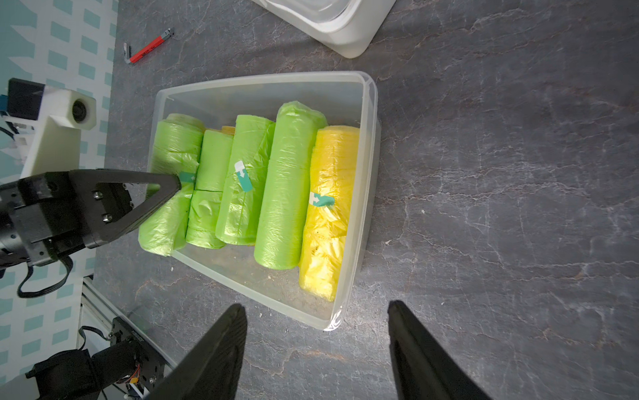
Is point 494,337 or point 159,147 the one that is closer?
point 494,337

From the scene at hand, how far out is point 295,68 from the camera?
311 millimetres

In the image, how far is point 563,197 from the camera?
0.184 metres

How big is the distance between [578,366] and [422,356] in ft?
0.761

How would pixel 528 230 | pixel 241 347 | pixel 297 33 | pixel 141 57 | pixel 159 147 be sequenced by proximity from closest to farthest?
1. pixel 241 347
2. pixel 528 230
3. pixel 159 147
4. pixel 297 33
5. pixel 141 57

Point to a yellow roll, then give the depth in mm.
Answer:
(331, 174), 182 mm

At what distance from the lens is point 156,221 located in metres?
0.246

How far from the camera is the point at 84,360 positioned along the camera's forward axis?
397 mm

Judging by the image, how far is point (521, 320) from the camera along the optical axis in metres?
0.195

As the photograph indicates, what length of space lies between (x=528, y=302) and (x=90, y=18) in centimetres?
96.1

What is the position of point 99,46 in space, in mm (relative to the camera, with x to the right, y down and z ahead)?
(-556, -353, 575)

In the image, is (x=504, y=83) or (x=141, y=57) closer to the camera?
(x=504, y=83)

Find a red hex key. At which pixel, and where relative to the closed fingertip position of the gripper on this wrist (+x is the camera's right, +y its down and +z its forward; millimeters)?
[148, 48], offset (-356, -339, 381)

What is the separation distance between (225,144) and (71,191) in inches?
5.57

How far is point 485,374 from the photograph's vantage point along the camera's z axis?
8.10 inches

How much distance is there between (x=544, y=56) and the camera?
0.628 feet

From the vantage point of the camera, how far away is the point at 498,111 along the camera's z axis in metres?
0.205

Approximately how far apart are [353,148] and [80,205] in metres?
0.255

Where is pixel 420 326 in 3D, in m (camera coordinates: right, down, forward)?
(0.034, 0.039, 0.071)
